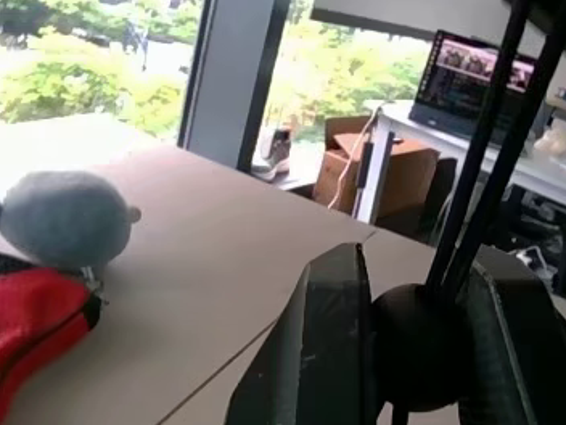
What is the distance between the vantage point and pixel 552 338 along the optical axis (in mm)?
69

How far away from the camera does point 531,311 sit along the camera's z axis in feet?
0.241

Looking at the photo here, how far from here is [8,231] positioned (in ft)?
1.342

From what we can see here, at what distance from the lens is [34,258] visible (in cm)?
41.5

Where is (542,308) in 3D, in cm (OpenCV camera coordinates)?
(3.2, 1.2, 7.4)

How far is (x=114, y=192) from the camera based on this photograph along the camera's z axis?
45.7cm

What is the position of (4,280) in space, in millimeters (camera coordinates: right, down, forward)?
(-152, 37, 358)

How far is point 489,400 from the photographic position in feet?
0.228

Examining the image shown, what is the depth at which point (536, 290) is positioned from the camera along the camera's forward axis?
77 mm

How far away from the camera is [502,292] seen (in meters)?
0.077
